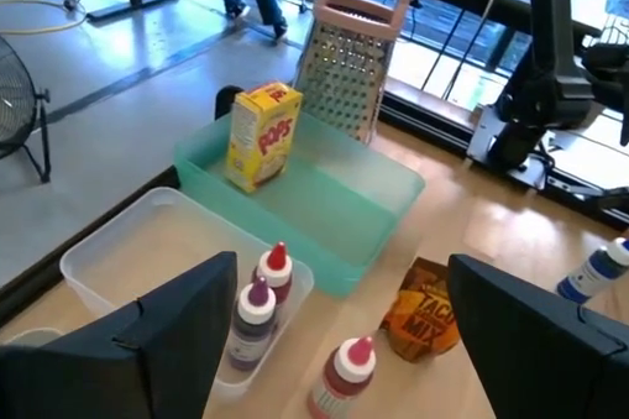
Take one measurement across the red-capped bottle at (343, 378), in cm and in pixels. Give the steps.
Physical span ≈ 3.1 cm
Edges: (324, 368), (363, 389)
Apparent span = √((363 − 324)² + (389 − 368)²) = 44 px
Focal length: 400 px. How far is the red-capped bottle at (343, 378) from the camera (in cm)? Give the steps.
Depth = focal length × physical span / apparent span = 400 × 3.1 / 44 = 28.2 cm
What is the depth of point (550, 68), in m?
0.546
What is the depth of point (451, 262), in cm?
10.6
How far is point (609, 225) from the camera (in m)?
0.606
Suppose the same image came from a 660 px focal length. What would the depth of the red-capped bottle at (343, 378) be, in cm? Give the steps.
Depth = focal length × physical span / apparent span = 660 × 3.1 / 44 = 46.5 cm
